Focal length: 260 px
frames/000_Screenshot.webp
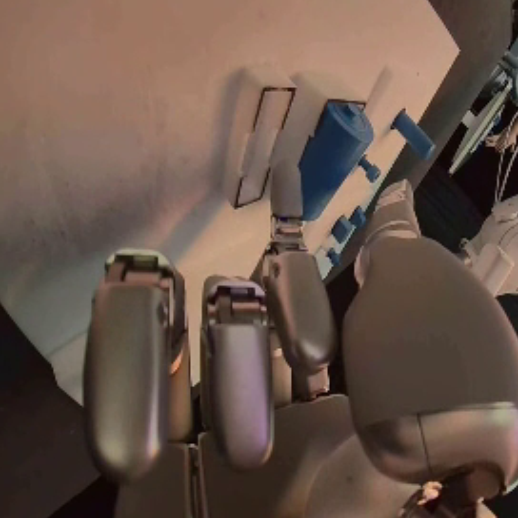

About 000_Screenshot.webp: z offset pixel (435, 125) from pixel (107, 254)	8.5 inches
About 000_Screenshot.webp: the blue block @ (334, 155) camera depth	4.7 inches
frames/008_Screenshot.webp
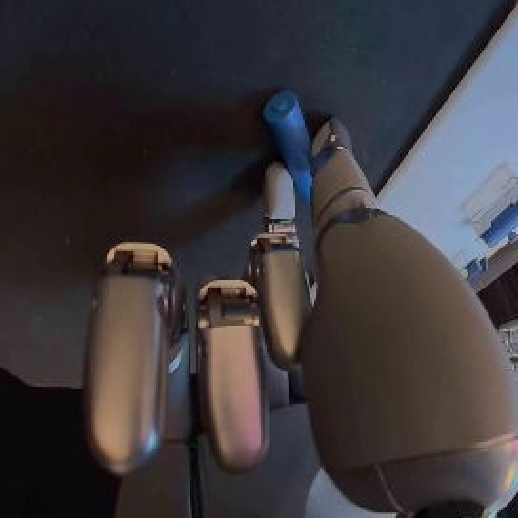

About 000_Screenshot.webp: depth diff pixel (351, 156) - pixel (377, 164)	-5.3 inches
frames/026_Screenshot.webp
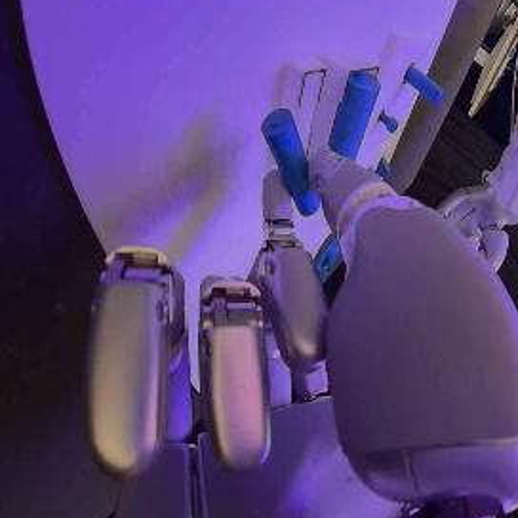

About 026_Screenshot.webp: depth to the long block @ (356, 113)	5.7 inches
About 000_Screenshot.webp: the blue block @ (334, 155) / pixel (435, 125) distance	13.7 inches
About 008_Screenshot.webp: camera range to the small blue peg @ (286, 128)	3.7 inches
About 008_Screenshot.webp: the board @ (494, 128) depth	4.3 inches
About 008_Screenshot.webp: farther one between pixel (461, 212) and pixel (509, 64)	Pixel (461, 212)
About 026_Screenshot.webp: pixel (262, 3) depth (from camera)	3.6 inches
